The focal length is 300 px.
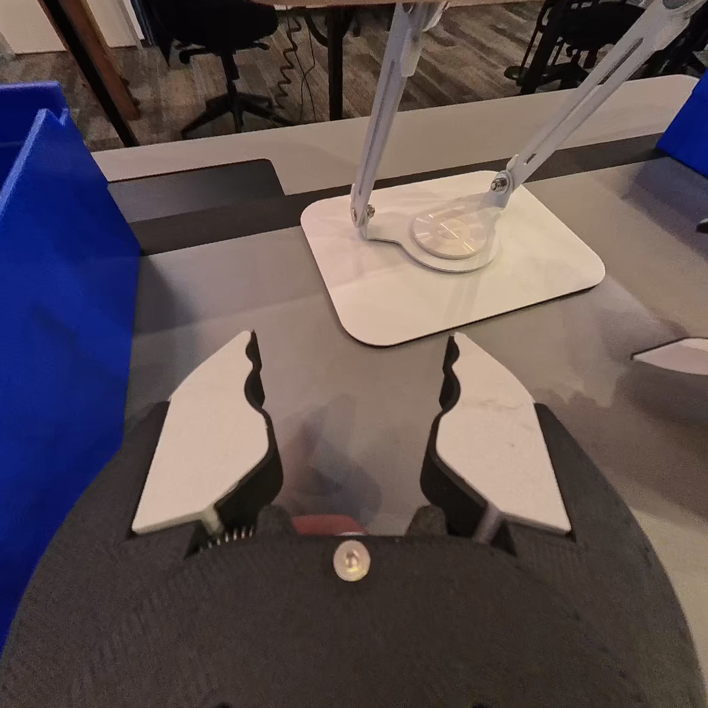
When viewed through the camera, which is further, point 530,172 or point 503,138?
point 503,138

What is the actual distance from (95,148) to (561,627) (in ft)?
8.423

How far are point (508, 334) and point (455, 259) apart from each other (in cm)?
7.4

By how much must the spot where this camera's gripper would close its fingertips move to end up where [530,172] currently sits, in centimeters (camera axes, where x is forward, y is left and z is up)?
(10.0, -14.5, 13.8)

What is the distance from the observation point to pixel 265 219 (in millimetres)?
270

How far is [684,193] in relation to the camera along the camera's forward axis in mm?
308

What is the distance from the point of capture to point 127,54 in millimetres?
2459

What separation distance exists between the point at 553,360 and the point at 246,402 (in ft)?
0.668

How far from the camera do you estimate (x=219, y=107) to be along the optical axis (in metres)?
1.671

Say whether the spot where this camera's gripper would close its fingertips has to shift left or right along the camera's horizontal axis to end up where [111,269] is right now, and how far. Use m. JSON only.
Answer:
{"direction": "left", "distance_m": 0.152}

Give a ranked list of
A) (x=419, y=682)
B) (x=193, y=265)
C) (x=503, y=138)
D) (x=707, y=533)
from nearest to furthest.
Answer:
(x=419, y=682) < (x=707, y=533) < (x=193, y=265) < (x=503, y=138)

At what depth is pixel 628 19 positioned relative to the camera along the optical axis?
1.829 metres

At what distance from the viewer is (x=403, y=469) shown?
164mm

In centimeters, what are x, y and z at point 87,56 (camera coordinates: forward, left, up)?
(115.3, 103.4, 115.3)

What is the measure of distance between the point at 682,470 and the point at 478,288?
0.159 metres

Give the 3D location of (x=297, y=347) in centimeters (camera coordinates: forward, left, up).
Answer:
(20.2, 3.9, 0.4)

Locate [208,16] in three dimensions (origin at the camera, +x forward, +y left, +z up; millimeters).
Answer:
(1292, 633, 1467)

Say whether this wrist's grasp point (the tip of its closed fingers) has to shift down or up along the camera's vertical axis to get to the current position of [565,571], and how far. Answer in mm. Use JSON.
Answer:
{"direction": "down", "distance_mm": 48}

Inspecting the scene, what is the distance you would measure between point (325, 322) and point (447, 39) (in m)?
4.186

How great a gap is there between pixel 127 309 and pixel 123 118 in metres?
1.763

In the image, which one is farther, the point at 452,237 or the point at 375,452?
the point at 452,237

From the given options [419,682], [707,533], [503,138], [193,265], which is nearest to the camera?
[419,682]

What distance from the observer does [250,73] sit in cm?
235.2

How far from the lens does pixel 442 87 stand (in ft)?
7.673

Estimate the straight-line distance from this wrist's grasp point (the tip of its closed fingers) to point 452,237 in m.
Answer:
0.158

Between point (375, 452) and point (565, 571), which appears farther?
point (375, 452)

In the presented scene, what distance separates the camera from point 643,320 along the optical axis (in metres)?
0.221
